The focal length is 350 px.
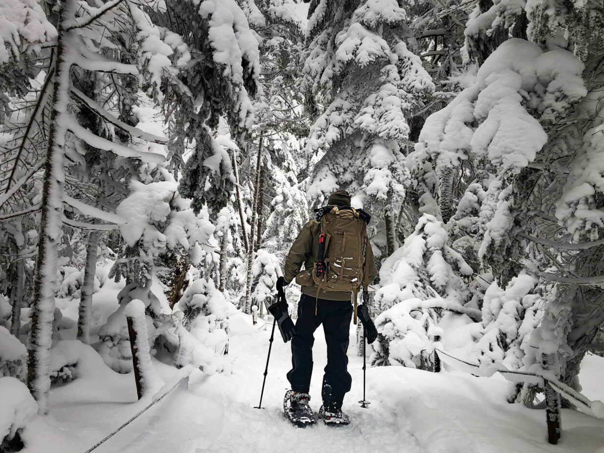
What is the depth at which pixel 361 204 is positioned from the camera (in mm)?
9802

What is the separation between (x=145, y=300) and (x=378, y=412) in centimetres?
358

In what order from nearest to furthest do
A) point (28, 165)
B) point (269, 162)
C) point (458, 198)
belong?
point (28, 165) → point (458, 198) → point (269, 162)

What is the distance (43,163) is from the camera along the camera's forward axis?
10.1 feet

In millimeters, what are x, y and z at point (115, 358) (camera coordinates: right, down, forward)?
(-2559, 1803, 4775)

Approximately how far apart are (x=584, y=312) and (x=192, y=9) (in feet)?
17.2

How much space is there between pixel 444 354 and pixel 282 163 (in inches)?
541

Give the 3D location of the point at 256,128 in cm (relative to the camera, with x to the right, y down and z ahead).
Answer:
(-158, -338, 1210)

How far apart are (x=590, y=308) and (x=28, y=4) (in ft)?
18.8

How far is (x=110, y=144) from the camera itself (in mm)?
3094

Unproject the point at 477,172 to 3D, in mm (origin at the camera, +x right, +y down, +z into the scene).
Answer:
(3833, -1192, 7805)

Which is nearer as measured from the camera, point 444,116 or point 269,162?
point 444,116

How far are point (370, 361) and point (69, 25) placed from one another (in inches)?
332

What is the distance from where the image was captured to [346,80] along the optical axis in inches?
420

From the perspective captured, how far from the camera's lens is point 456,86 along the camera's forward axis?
8911 mm

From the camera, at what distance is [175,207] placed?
15.8ft

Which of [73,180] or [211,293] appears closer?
[73,180]

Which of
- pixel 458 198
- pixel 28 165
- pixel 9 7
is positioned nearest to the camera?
pixel 9 7

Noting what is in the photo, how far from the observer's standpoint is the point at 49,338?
119 inches

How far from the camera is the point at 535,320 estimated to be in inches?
220

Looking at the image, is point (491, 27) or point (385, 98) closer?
point (491, 27)

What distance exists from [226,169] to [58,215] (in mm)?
2000

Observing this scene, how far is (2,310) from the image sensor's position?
418 centimetres
